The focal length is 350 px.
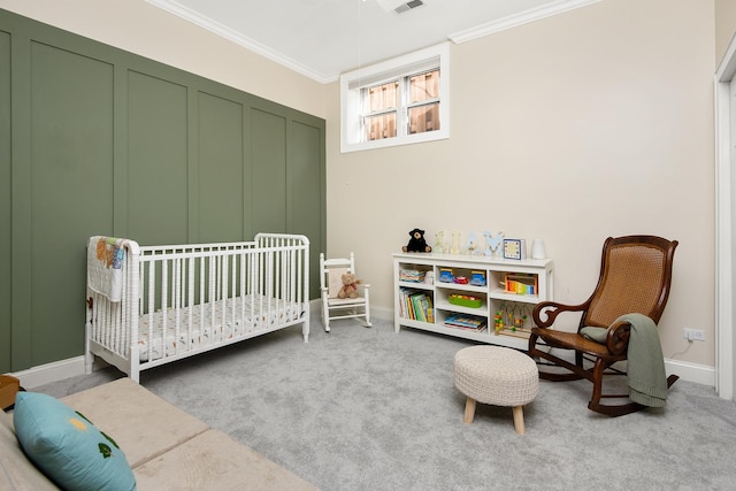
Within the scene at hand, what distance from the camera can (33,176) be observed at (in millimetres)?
2252

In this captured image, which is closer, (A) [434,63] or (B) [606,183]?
(B) [606,183]

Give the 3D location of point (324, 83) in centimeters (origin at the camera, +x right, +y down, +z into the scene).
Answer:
(-54, -201, 436)

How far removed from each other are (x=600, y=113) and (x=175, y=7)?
11.5 ft

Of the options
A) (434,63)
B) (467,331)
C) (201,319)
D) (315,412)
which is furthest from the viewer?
(434,63)

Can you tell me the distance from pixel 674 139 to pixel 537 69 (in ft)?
3.77

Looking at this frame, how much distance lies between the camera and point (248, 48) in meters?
3.50

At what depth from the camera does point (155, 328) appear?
242 centimetres

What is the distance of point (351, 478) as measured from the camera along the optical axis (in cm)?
148

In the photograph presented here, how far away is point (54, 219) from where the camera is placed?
234cm

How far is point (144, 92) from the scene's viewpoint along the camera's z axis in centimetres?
275

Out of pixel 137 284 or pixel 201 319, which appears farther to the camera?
pixel 201 319

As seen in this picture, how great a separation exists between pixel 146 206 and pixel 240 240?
892 millimetres

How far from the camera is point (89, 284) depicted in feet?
7.87

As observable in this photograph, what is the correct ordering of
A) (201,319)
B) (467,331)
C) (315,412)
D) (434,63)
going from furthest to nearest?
(434,63)
(467,331)
(201,319)
(315,412)

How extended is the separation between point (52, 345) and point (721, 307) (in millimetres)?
4319

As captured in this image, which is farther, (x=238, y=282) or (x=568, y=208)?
(x=238, y=282)

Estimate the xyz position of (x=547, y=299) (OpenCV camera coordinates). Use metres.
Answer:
(1.43, 0.43, 2.79)

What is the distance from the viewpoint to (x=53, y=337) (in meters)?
2.37

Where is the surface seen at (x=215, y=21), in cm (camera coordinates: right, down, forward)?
(-136, -200, 313)

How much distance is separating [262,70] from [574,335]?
370cm

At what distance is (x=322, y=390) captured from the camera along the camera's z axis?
2248mm

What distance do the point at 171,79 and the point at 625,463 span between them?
386cm
